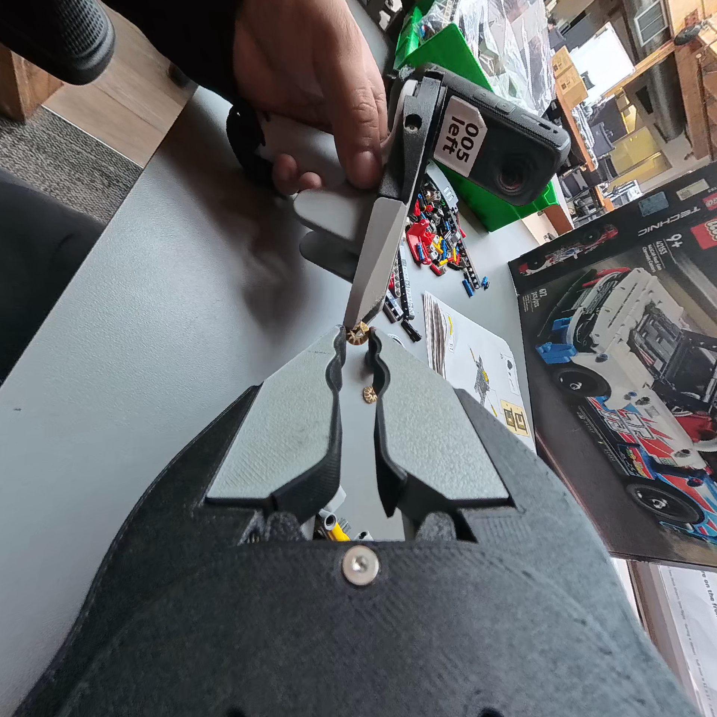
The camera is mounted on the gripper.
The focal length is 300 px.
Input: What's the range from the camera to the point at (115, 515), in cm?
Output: 11.8 centimeters
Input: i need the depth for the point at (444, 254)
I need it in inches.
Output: 14.4 inches
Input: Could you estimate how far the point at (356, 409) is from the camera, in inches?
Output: 8.5 inches
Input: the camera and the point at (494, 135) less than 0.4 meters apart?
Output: yes
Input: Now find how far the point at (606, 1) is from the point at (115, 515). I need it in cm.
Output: 780.8 centimeters
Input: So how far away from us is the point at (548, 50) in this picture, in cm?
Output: 49.0 centimeters
